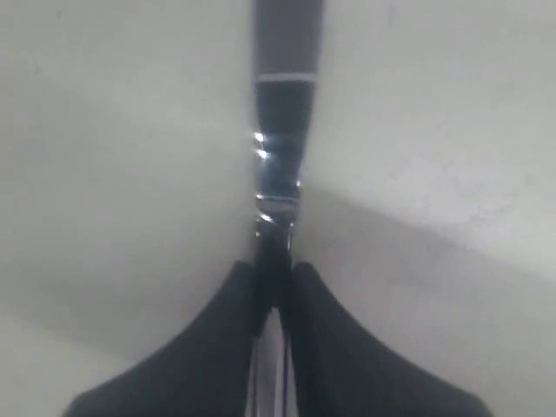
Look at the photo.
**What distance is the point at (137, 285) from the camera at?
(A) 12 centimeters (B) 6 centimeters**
(A) 12 centimeters

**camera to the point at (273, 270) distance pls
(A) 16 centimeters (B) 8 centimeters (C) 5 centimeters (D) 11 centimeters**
(D) 11 centimeters

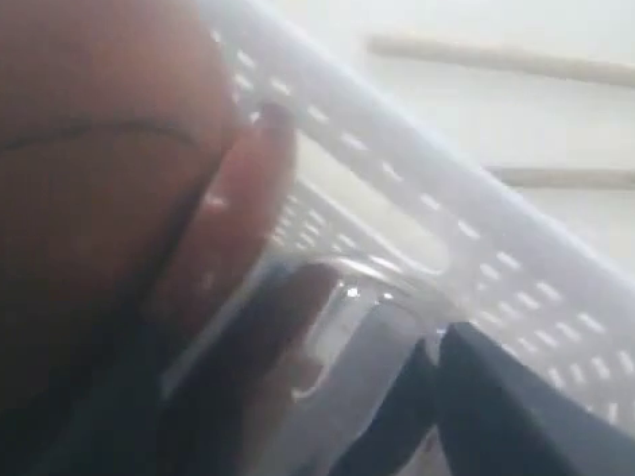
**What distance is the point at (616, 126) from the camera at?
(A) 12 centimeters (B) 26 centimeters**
(B) 26 centimeters

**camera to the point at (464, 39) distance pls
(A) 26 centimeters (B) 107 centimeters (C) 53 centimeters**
(A) 26 centimeters

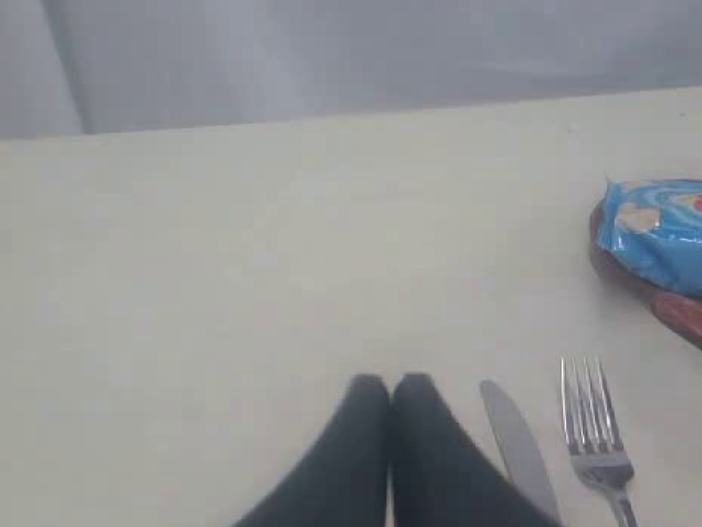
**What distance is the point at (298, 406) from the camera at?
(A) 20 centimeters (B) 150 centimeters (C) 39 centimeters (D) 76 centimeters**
(C) 39 centimeters

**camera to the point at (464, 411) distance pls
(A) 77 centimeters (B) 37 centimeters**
(B) 37 centimeters

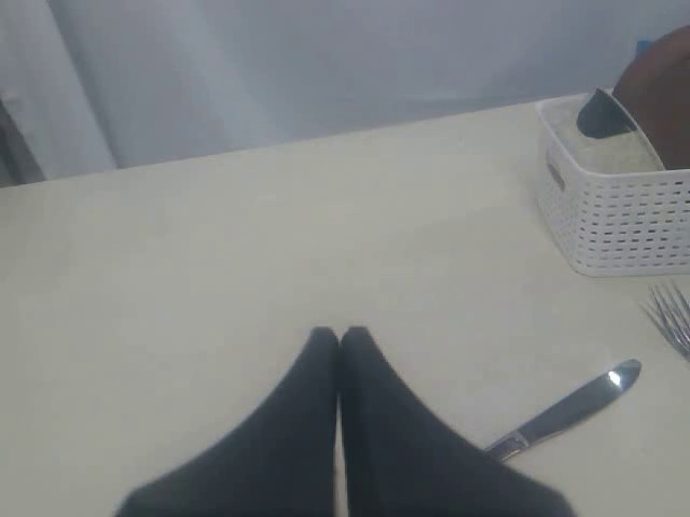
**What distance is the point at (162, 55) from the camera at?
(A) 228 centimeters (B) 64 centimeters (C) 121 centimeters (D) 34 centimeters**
(B) 64 centimeters

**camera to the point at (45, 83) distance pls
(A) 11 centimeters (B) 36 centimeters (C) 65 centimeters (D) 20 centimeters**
(C) 65 centimeters

